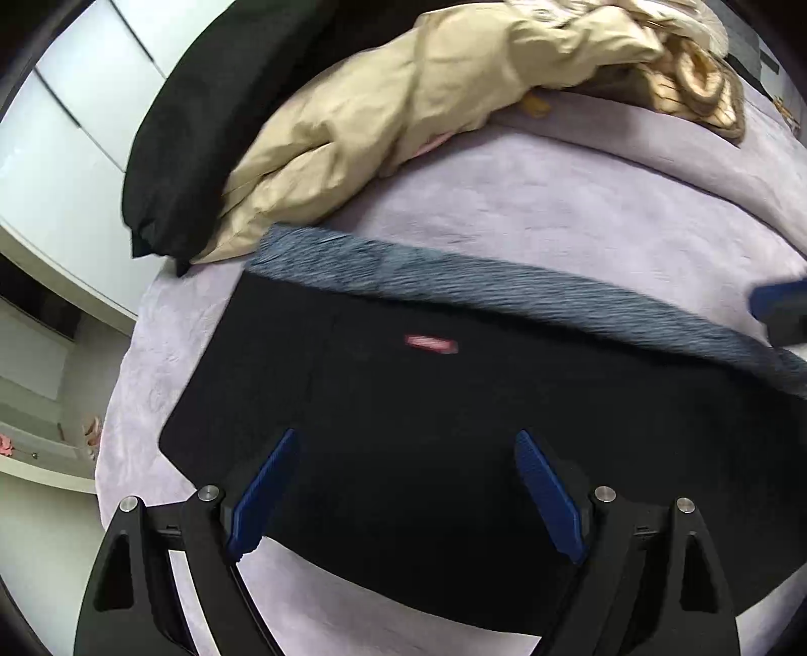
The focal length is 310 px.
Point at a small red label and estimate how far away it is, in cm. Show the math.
Location: (431, 344)
Endpoints: (404, 338), (457, 349)
Size in the image = sqrt((457 - 404)**2 + (349 - 338)**2) = 54 px
Actual size ~ 2.6 cm
Depth = focal length * actual size / size in the image = 310 * 2.6 / 54 = 14.9 cm
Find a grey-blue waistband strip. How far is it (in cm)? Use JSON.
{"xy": [504, 292], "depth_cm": 14.5}
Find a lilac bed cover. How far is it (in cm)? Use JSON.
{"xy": [555, 202], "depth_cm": 16.2}
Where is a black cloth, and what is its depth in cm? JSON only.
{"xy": [212, 126], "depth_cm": 14.1}
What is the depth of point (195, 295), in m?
0.208
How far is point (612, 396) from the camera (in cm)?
11.6
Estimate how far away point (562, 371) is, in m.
0.128
